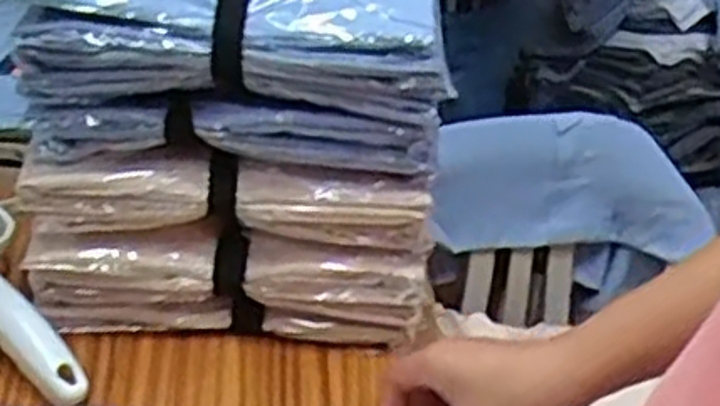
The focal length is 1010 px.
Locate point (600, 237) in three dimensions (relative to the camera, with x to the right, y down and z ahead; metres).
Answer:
(0.288, 0.041, 1.245)

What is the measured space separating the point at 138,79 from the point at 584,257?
787 millimetres

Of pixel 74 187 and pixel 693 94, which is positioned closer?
pixel 74 187

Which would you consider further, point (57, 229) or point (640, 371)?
point (57, 229)

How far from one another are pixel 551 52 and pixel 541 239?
707mm

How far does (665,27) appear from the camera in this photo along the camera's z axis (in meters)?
1.758

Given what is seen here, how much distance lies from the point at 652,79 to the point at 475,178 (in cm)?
74.0

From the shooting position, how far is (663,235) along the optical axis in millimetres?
1255

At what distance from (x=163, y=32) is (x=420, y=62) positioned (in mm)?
149

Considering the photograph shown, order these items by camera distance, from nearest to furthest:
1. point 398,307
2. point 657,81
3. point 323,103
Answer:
point 323,103, point 398,307, point 657,81

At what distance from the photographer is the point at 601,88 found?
181.1 cm

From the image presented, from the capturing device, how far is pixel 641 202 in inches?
48.92

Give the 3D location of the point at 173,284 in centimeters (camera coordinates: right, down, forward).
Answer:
(-12.1, 5.3, 65.5)

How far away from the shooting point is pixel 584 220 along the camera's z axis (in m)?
1.234

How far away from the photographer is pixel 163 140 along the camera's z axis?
2.058 ft

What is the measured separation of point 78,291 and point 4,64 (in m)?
0.325

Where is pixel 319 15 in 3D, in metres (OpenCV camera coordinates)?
(-0.023, -0.109, 0.584)

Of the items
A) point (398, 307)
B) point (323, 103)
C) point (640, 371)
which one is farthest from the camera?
point (398, 307)

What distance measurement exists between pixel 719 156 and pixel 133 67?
1.546 metres

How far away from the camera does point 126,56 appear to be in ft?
1.890

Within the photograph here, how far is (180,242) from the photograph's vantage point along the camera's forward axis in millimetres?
644

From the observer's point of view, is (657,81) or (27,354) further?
(657,81)

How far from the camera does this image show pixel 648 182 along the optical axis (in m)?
1.237
